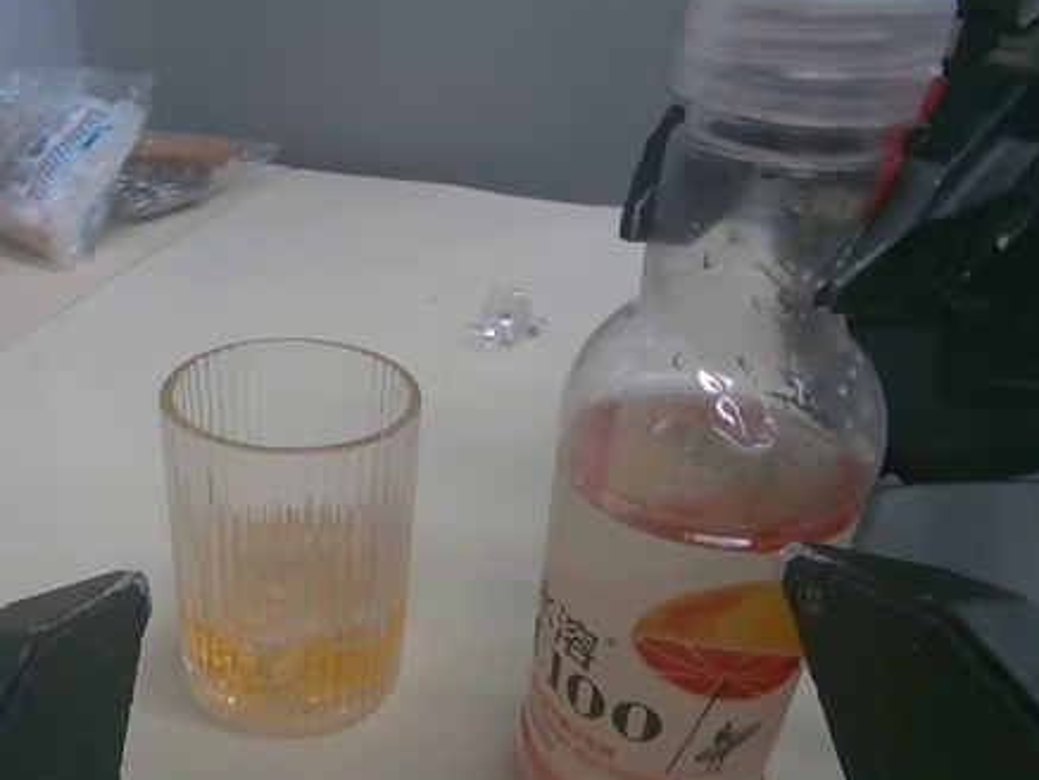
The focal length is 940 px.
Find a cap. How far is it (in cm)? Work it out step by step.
Location: (795, 46)
Endpoints: (685, 33), (943, 56)
Span in the image = sqrt((943 - 685)**2 + (56 - 33)**2) = 259 px
Real span ~ 3.8 cm
Distance from the camera = focal length * real span / span in the image = 940 * 3.8 / 259 = 13.8 cm
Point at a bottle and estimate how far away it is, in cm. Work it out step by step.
Location: (721, 407)
Endpoints: (566, 390), (883, 442)
Span in the image = sqrt((883 - 566)**2 + (442 - 390)**2) = 321 px
Real span ~ 5.9 cm
Distance from the camera = focal length * real span / span in the image = 940 * 5.9 / 321 = 17.3 cm
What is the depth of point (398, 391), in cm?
25.9
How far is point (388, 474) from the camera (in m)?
0.234
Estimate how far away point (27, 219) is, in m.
0.544
